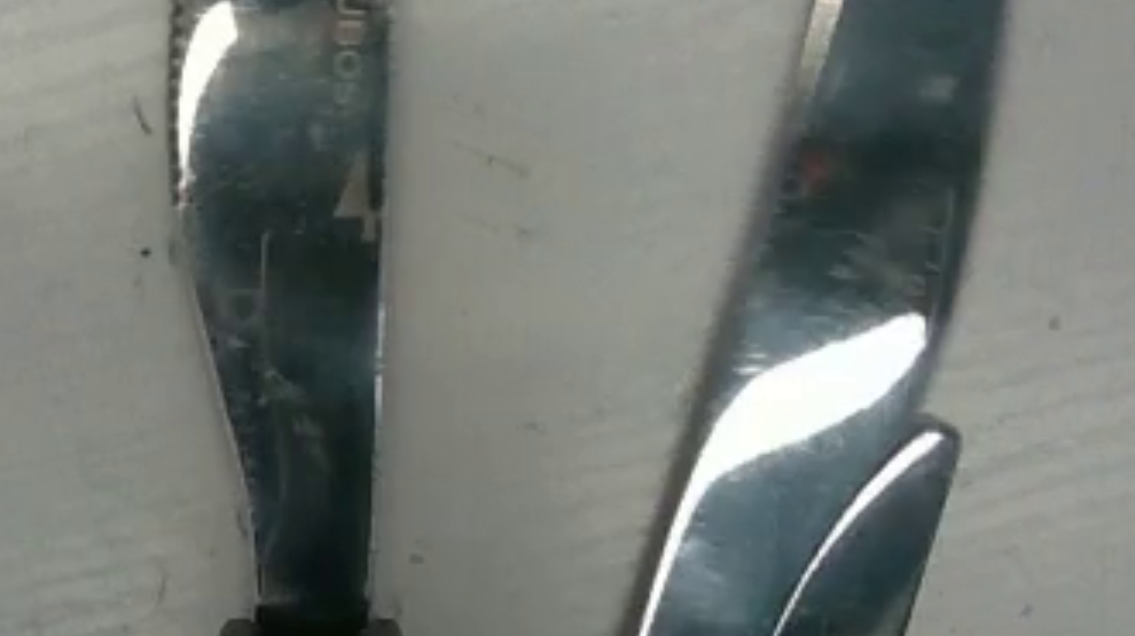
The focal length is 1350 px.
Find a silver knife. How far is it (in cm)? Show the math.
Location: (823, 352)
Edge pixels: (733, 282), (938, 343)
Apparent span = sqrt((938 - 733)^2 + (343 - 282)^2) = 214 px
True span: about 2.2 cm
Distance = focal length * true span / apparent span = 1350 * 2.2 / 214 = 13.9 cm
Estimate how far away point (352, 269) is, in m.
0.14
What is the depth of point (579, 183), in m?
0.14
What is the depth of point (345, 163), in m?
0.14
